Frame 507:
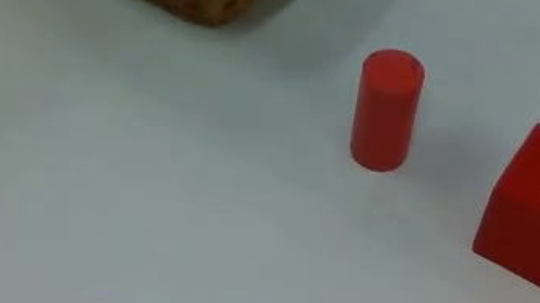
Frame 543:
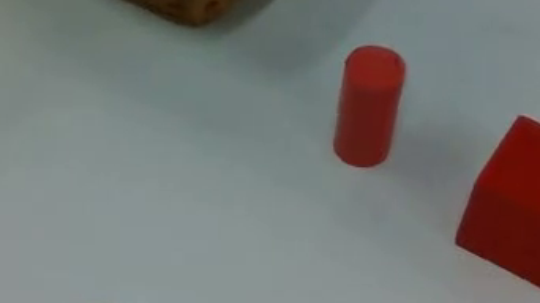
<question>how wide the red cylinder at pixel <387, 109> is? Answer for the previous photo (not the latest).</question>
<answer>Something like 2.7 cm.</answer>
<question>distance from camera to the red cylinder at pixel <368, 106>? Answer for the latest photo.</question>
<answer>Estimated at 45.2 cm.</answer>
